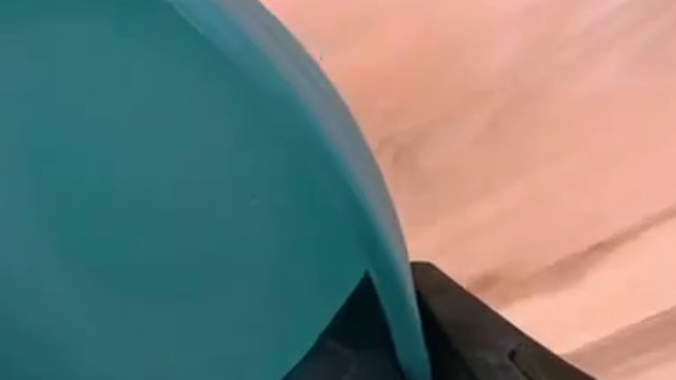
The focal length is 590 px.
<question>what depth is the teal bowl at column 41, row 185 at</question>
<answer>13.5 centimeters</answer>
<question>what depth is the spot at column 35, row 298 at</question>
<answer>14.5 centimeters</answer>
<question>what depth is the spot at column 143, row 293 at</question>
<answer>14.2 centimeters</answer>
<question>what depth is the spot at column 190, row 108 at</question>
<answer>12.0 centimeters</answer>
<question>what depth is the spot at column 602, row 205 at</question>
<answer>27.8 centimeters</answer>
